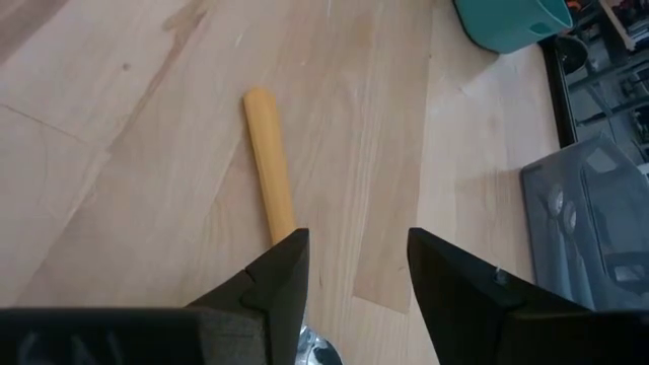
Q1. Tell me the distance from the viewpoint to the handle located at x=262, y=115.
A1. 18.1cm

Q2. For the fingers to point straight at the handle located at x=262, y=115, how much horizontal and vertical travel is needed?
A2. Left by 4.6cm and up by 2.8cm

